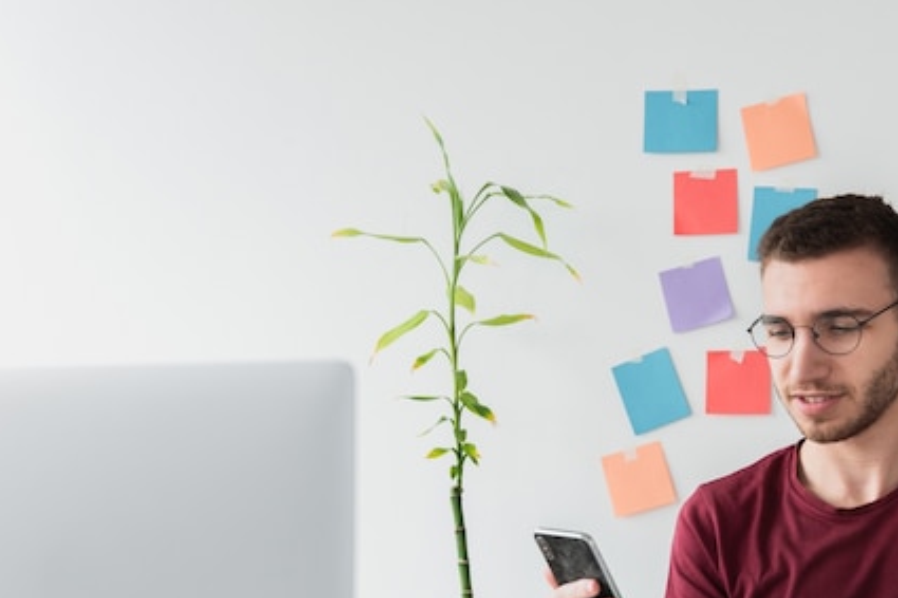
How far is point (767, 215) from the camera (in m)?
2.654
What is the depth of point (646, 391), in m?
2.699
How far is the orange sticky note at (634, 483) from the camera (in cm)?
271.3
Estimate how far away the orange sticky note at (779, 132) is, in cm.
264.8
